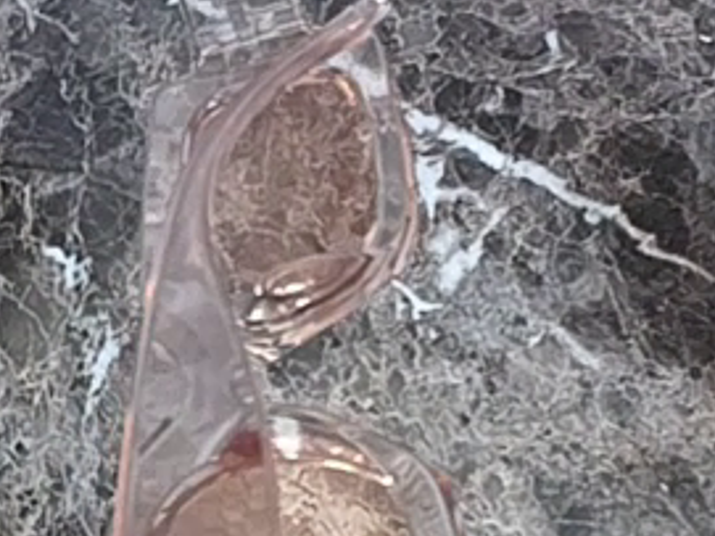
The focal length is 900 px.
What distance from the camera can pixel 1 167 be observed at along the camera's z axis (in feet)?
1.179

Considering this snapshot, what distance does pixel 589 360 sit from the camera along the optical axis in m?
0.220

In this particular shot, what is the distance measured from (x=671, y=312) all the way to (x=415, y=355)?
69mm

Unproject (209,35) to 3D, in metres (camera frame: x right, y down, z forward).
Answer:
(-0.055, -0.087, 0.327)

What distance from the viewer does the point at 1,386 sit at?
12.21 inches

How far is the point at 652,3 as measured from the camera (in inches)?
9.75

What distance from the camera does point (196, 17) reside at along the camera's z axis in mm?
336

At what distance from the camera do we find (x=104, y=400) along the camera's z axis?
28.5 centimetres

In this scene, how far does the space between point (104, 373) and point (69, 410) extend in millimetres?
18

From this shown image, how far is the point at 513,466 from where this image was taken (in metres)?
0.218

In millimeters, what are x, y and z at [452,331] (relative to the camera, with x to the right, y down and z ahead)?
(25, 17, 240)

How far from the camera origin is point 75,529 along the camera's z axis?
270 millimetres

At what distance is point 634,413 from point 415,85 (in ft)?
0.402

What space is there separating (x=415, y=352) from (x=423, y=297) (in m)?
0.016

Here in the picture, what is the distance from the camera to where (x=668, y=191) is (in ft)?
0.742

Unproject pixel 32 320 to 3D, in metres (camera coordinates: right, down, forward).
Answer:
(-0.118, 0.020, 0.315)
